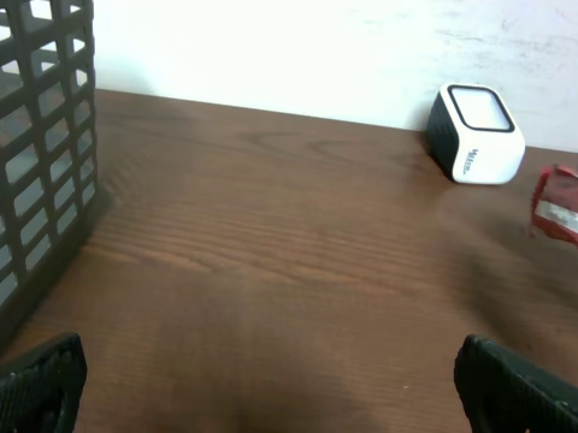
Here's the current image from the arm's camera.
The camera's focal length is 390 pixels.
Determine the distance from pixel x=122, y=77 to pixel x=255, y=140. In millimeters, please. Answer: 246 mm
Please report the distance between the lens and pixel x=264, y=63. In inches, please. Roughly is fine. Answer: 22 in
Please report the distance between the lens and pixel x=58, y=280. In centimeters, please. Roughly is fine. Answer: 29 cm
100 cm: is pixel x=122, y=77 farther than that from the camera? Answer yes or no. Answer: no
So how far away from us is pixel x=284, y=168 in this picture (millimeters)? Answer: 471 mm
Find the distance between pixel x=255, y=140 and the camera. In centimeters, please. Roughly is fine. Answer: 52 cm
